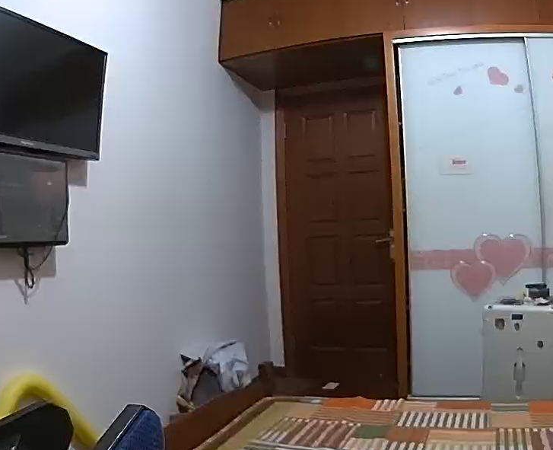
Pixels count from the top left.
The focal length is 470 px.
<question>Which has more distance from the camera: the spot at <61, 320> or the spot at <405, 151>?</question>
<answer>Depth comparison of the spot at <405, 151> and the spot at <61, 320>: the farther is the spot at <405, 151>.</answer>
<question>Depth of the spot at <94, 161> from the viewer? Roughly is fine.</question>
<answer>Relative to the camera, the spot at <94, 161> sits at a depth of 1.8 m.</answer>
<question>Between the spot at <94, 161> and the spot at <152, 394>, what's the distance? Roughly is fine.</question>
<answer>The spot at <152, 394> lies at a distance from the spot at <94, 161> of about 1.0 m.</answer>
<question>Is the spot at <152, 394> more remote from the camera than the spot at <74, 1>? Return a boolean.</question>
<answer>true</answer>
